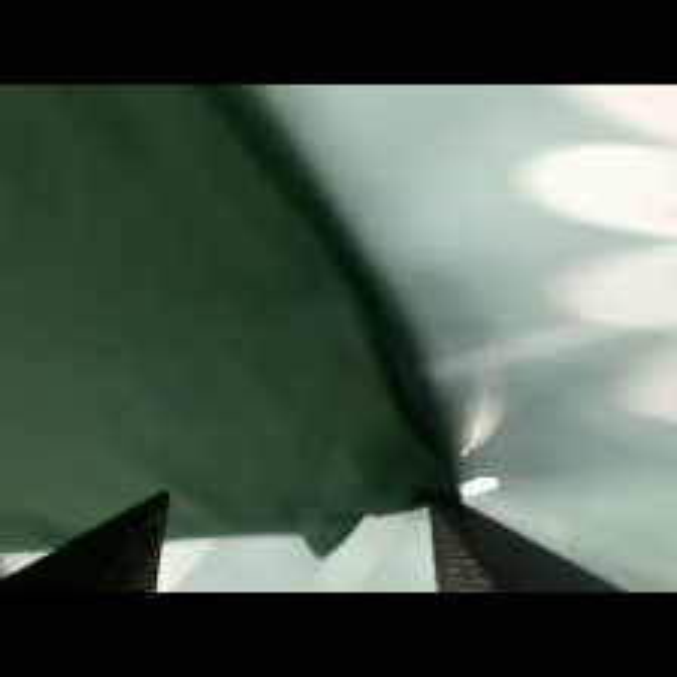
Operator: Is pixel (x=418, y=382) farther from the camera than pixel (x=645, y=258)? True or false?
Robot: true
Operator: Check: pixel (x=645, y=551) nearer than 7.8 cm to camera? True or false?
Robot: false
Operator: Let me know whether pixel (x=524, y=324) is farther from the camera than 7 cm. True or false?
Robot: true
